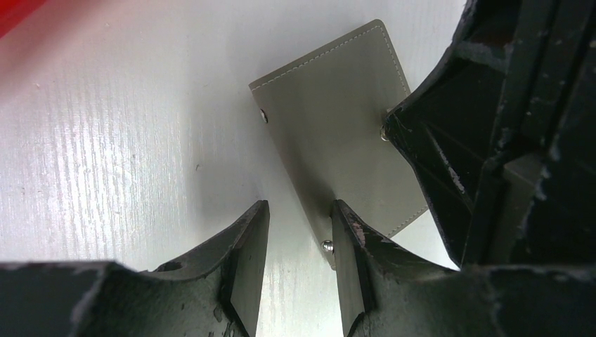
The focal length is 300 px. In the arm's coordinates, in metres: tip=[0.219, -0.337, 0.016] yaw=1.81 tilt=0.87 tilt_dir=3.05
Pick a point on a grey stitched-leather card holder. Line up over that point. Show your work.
Grey stitched-leather card holder: at (325, 97)
Where the gripper would land: (292, 204)
Gap right in the image ≈ 0.017 m
Gap up in the image ≈ 0.054 m
Image right, in the arm's axes = (cos(yaw), sin(yaw)) = (cos(1.81), sin(1.81)) = (-0.237, 0.972)
Image up, in the arm's axes = (-sin(yaw), cos(yaw)) = (-0.972, -0.237)
Move = gap right * image right + gap up * image up = 0.017 * (-0.237, 0.972) + 0.054 * (-0.972, -0.237) = (-0.057, 0.004) m
Target = tip + move = (0.219, -0.337) + (-0.057, 0.004) = (0.162, -0.333) m
Distance to move = sqrt((-0.057)^2 + 0.004^2) = 0.057 m
Lined up already (within 0.02 m)? 0.057 >= 0.02, so no
